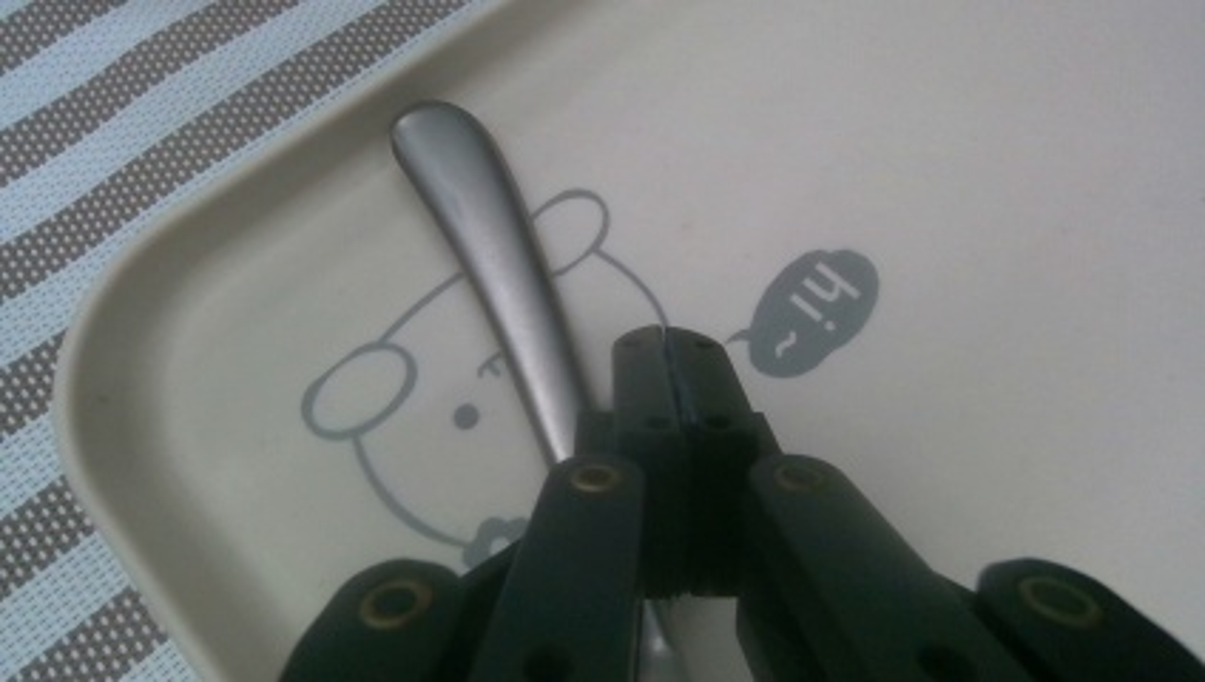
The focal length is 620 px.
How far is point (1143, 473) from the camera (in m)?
0.12
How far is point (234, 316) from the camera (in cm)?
11.0
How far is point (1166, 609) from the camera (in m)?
0.11
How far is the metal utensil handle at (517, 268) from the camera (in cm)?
11.7
